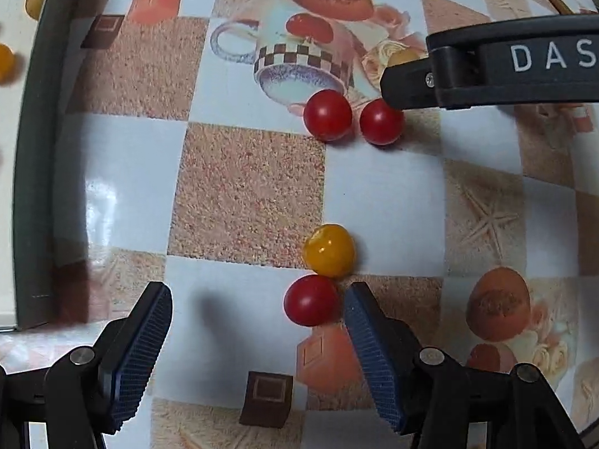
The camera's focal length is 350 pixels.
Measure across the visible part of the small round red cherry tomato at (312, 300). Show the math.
Actual size ≈ 2.2 cm
Opposite edges: (312, 274), (312, 327)
Size in pixels = 327 − 274 = 53 px
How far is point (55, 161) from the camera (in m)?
0.15
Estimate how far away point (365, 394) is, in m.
0.13
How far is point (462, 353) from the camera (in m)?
0.14
